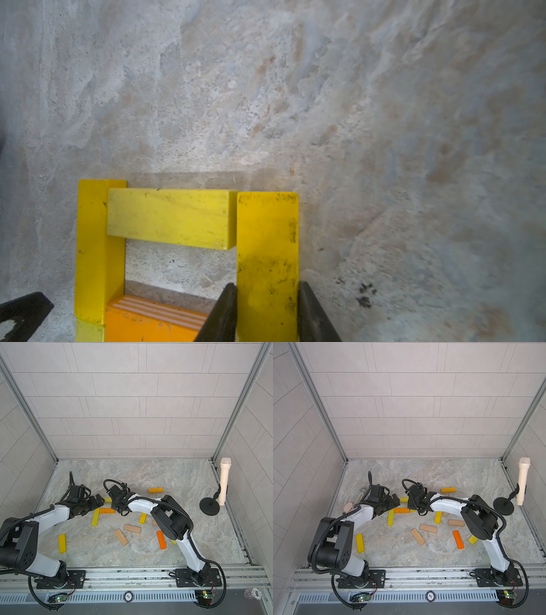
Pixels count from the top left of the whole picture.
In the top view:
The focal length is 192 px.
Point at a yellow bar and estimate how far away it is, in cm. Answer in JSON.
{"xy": [267, 231], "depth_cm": 8.7}
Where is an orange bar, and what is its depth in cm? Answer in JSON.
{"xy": [148, 326], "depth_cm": 11.6}
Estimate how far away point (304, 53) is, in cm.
10.7
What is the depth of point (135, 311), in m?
0.122
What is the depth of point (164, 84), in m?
0.138
